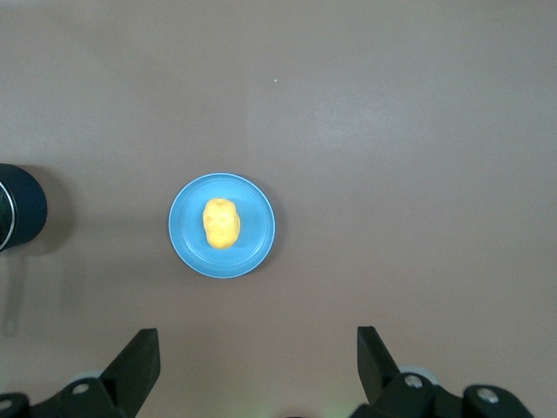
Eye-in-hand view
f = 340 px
<question>Along the gripper's forward direction, how far do the fingertips have left to the potato? Tell me briefly.</question>
<answer>About 41.9 cm along the axis.</answer>
<question>distance left right from fingers to the potato? Tell me briefly.</question>
<answer>For the potato: 8.7 cm left.</answer>
